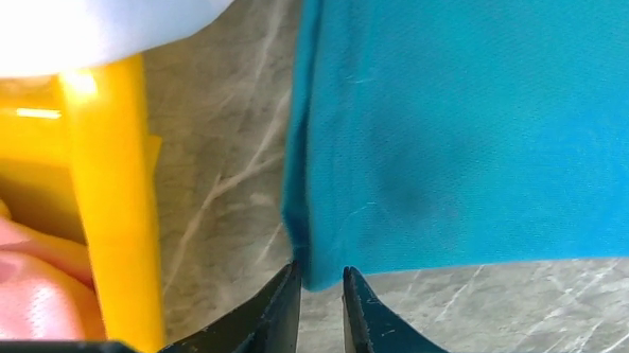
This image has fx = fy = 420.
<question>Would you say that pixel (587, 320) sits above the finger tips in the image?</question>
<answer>No.</answer>
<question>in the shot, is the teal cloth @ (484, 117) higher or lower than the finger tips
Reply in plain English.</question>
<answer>In the shot, the teal cloth @ (484, 117) appears higher than the finger tips.</answer>
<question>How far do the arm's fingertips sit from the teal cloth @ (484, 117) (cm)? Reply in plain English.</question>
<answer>Right now, the teal cloth @ (484, 117) is 8 cm from the gripper tips.</answer>
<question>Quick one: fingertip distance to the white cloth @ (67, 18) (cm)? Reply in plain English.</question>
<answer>From the end effector fingertips to the white cloth @ (67, 18) it is 11 cm.</answer>
